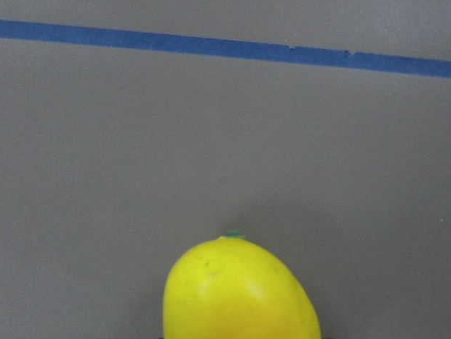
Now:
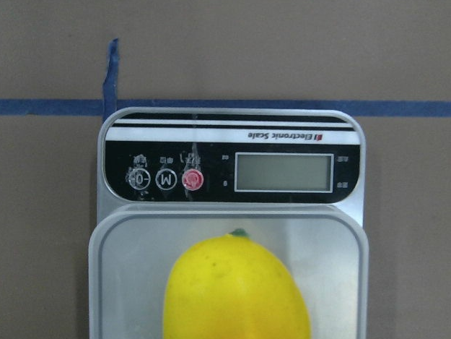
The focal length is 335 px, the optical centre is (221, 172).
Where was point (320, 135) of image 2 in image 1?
out of view
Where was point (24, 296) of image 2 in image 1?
out of view
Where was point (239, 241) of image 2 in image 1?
moved
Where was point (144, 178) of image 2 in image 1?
out of view
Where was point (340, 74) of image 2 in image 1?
out of view
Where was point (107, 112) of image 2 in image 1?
out of view
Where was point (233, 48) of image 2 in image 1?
out of view
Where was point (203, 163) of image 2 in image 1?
out of view
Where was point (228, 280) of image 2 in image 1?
moved
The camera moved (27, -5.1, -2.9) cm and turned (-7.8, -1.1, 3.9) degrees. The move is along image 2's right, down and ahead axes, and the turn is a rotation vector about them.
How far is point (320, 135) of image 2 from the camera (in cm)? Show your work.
In image 1: out of view, so can't triangulate
Depth by eye ≈ 18.3 cm
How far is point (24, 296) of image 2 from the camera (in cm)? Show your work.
In image 1: out of view, so can't triangulate
Depth by eye ≈ 20.6 cm
